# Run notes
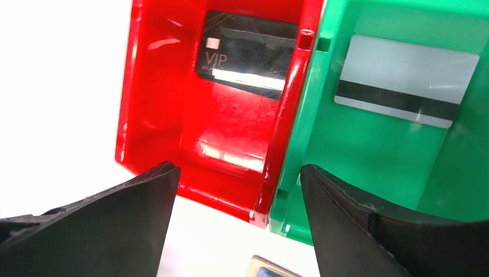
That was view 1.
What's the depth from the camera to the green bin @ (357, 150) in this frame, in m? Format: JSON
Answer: {"value_m": 0.206}
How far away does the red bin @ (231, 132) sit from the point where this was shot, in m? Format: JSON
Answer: {"value_m": 0.229}
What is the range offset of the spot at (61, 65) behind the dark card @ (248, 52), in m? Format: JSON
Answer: {"value_m": 0.068}
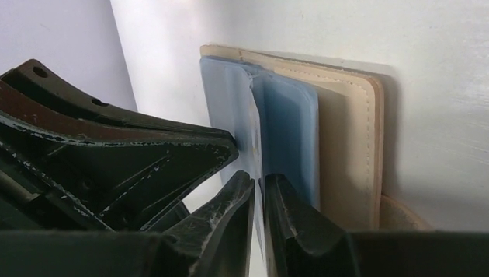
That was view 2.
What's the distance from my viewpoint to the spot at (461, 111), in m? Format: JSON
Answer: {"value_m": 0.080}
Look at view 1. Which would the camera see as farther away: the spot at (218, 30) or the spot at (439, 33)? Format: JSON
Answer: {"value": "spot at (218, 30)"}
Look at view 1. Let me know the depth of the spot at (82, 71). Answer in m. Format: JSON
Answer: {"value_m": 0.273}
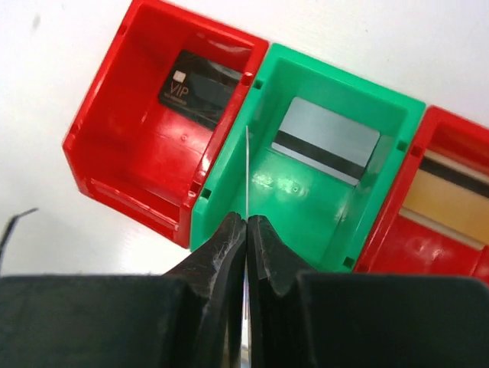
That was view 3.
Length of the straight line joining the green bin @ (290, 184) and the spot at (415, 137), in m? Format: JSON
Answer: {"value_m": 0.117}
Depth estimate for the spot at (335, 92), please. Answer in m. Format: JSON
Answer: {"value_m": 0.253}
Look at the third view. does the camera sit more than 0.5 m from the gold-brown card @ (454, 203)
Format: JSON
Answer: {"value": false}
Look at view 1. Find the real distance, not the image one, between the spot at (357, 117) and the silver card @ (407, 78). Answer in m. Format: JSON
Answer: {"value_m": 0.045}
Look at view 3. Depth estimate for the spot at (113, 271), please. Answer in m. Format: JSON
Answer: {"value_m": 0.332}
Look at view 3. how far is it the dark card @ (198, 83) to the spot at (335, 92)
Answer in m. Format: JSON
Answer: {"value_m": 0.134}
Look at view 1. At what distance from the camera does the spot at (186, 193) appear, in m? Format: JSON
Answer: {"value_m": 0.194}
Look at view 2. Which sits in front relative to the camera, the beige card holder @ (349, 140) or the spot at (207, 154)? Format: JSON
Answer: {"value": "beige card holder @ (349, 140)"}
